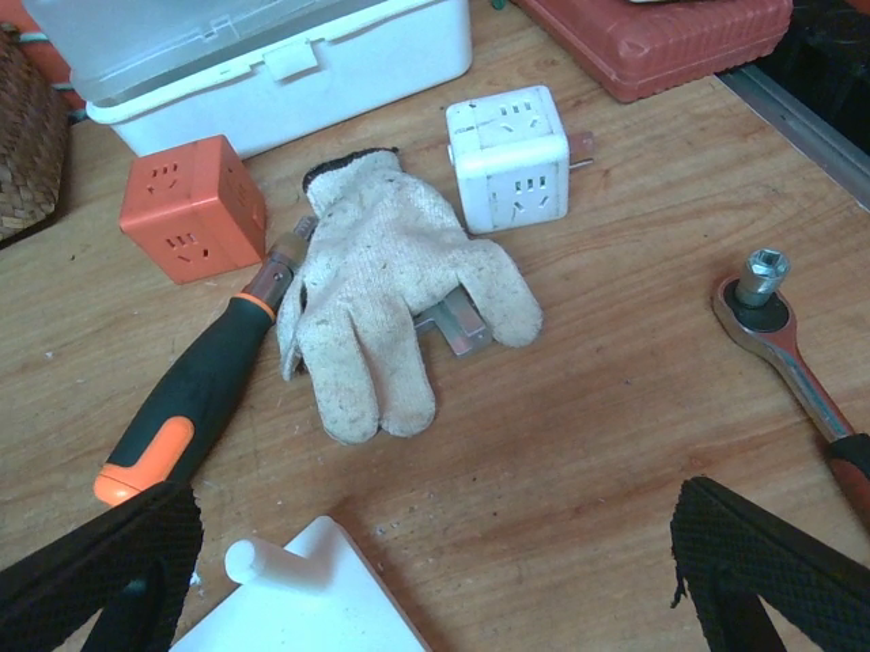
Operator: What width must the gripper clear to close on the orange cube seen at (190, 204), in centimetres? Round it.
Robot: 9cm.
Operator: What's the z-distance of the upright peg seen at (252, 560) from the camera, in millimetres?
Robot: 160mm.
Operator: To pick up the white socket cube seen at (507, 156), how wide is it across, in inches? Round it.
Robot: 2in.
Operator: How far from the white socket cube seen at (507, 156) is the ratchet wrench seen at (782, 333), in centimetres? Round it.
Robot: 15cm.
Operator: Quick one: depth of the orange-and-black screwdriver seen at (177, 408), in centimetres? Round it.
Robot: 24cm.
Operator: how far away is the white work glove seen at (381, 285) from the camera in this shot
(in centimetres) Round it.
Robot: 25cm.
